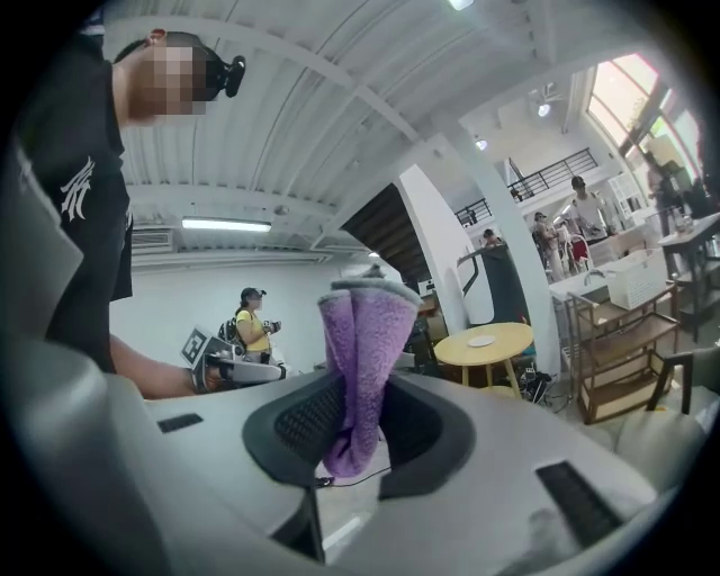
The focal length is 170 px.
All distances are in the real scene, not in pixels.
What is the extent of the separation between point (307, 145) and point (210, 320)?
302.5 centimetres

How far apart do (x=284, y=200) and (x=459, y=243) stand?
10.152ft

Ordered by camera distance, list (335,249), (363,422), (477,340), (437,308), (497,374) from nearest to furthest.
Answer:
(363,422)
(477,340)
(497,374)
(437,308)
(335,249)

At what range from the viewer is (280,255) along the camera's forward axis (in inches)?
127.03

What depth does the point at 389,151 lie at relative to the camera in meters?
1.720

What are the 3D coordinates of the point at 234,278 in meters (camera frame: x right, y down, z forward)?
(-2.418, -0.150, 2.821)

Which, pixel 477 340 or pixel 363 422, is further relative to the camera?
pixel 477 340

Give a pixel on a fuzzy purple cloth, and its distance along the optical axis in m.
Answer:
[368,332], 0.093 m

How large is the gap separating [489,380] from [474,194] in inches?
272.03

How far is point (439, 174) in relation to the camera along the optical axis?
5.072 meters

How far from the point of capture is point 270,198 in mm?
1931

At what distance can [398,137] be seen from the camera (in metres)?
1.605

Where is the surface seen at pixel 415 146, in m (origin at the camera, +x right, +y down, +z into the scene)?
(0.597, -1.527, 1.510)

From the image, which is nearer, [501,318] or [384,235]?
[501,318]

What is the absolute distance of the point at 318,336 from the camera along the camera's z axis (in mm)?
3569

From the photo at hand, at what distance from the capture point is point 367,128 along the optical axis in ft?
4.682

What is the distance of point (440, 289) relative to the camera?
177.3 cm

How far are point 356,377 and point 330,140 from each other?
2.152 metres
